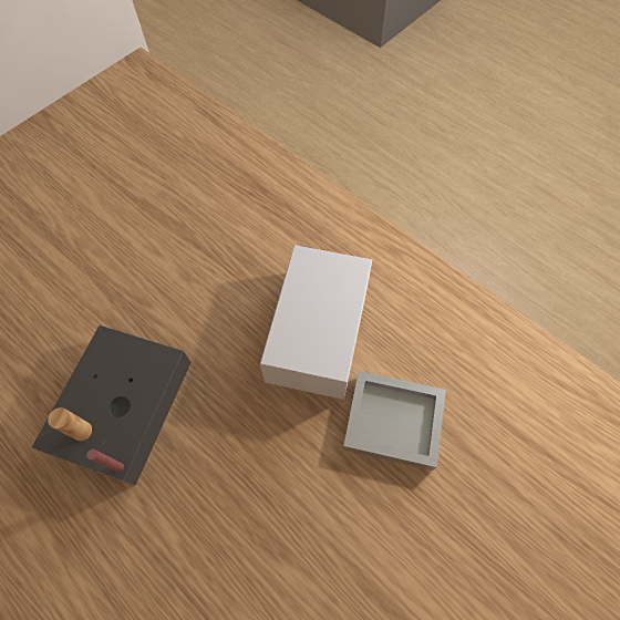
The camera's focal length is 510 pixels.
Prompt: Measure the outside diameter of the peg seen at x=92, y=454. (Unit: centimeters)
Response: 0.9 cm

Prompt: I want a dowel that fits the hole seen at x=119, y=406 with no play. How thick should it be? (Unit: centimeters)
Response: 2.2 cm

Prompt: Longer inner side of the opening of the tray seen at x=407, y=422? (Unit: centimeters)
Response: 7.6 cm

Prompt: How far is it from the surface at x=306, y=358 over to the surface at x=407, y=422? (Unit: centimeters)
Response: 12.9 cm

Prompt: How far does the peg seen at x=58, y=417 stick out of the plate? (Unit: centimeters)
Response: 5.3 cm

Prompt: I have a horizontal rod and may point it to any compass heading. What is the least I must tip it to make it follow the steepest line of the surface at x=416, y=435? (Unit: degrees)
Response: 0 degrees

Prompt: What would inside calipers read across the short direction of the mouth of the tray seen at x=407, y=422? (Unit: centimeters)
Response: 6.4 cm

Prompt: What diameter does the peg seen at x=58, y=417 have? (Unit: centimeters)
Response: 1.9 cm

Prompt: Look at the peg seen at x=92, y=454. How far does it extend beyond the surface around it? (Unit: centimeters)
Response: 6.7 cm

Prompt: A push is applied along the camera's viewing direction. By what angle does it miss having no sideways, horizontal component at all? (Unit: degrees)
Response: 26 degrees

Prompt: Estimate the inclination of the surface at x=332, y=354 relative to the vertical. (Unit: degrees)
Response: 90 degrees

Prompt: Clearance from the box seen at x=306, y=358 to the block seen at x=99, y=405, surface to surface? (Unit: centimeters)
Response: 8.8 cm

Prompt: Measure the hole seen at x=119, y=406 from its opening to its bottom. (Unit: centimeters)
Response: 0.7 cm

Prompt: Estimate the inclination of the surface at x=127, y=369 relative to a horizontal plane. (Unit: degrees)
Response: 0 degrees

